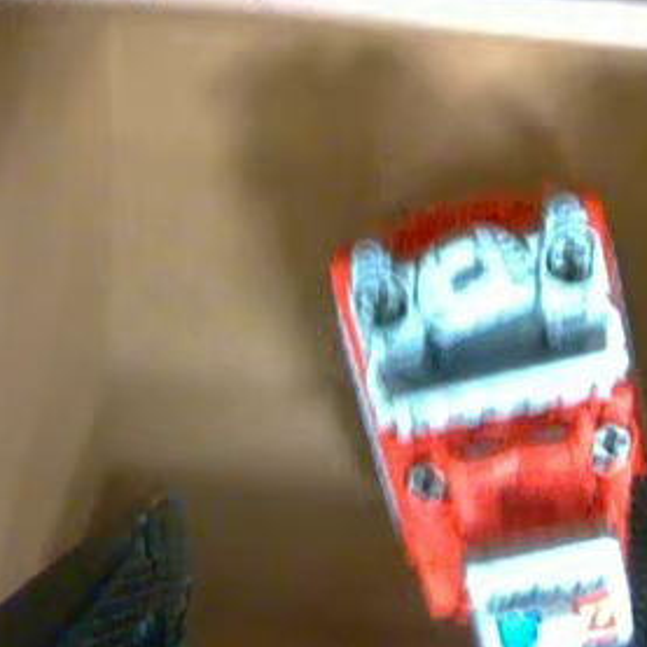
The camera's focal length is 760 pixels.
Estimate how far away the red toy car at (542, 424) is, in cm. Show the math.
True size ~ 5.8 cm
Edge pixels: (376, 458), (635, 406)
Apparent size = sqrt((635 - 376)**2 + (458 - 406)**2) = 264 px
Depth = focal length * true size / apparent size = 760 * 5.8 / 264 = 16.7 cm
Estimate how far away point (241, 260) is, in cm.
22.1
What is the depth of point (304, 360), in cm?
22.8
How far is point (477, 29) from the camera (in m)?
0.20
